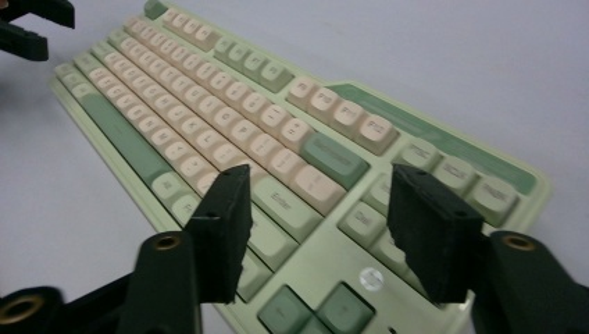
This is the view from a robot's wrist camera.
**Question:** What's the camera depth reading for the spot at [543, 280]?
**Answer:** It's about 2.3 inches away.

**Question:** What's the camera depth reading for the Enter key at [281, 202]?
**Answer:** It's about 6.3 inches away.

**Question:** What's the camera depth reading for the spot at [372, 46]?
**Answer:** It's about 10.3 inches away.

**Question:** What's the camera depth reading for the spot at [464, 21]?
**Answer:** It's about 10.3 inches away.

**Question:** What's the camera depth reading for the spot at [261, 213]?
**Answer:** It's about 6.3 inches away.

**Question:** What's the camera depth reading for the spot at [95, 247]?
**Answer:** It's about 7.7 inches away.

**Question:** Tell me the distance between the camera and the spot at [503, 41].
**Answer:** The depth is 9.5 inches.

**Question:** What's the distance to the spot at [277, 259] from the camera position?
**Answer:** Around 5.7 inches.

